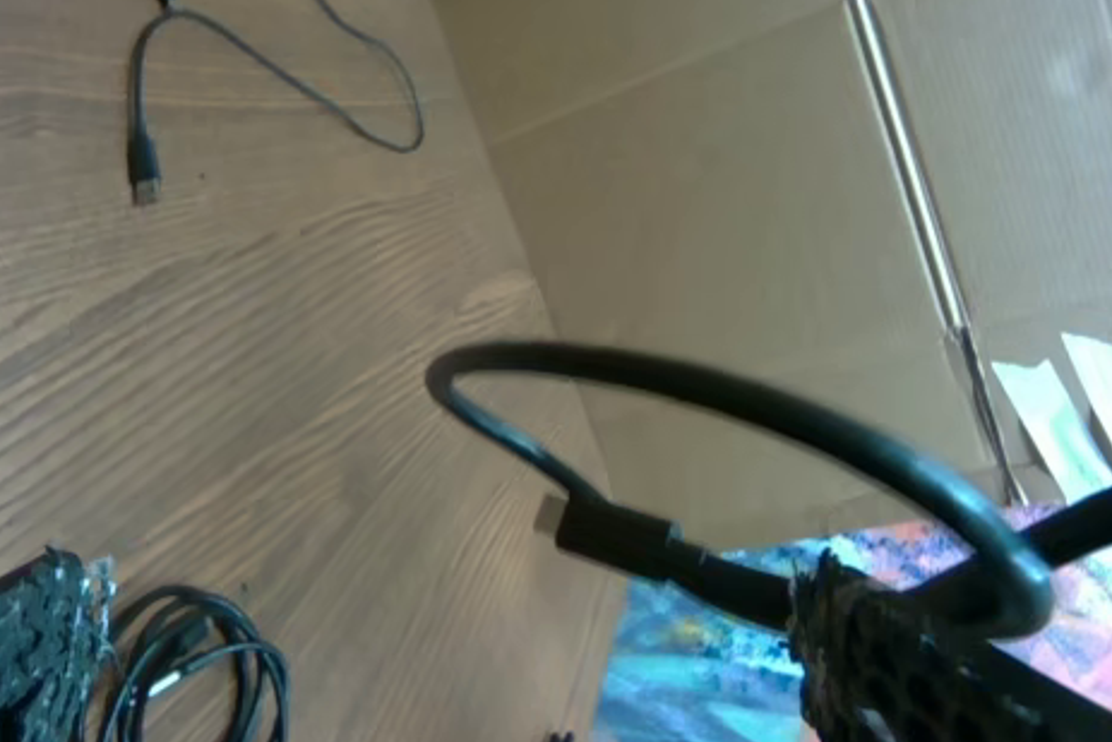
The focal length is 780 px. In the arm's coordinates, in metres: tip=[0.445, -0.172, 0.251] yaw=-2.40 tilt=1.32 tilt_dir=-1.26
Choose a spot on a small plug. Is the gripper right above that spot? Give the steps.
Small plug: at (142, 147)
Where the gripper would land: left of the image
Error right in the image ≈ 0.085 m
Error up in the image ≈ 0.300 m
Image right, in the arm's axes = (cos(yaw), sin(yaw)) = (cos(-2.40), sin(-2.40)) = (-0.737, -0.675)
Image up, in the arm's axes = (-sin(yaw), cos(yaw)) = (0.675, -0.737)
Move = error right × image right + error up × image up = 0.085 × (-0.737, -0.675) + 0.300 × (0.675, -0.737) = (0.140, -0.278) m
Target = tip + move = (0.445, -0.172) + (0.140, -0.278) = (0.585, -0.450) m
Length of the move = √(0.140² + (-0.278)²) = 0.311 m
Lined up (within 0.02 m)? 0.311 ≥ 0.02, so no
